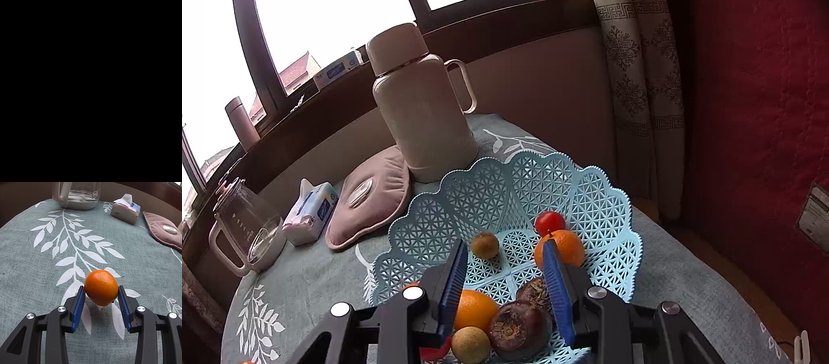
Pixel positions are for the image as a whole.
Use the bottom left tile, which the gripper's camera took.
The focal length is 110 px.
Is the orange near (x=101, y=287) more than 0.8 inches in width? Reply YES or NO.

YES.

Compare the depth of the tablecloth near (x=15, y=268) and the orange near (x=101, y=287). Which is farther?

The tablecloth.

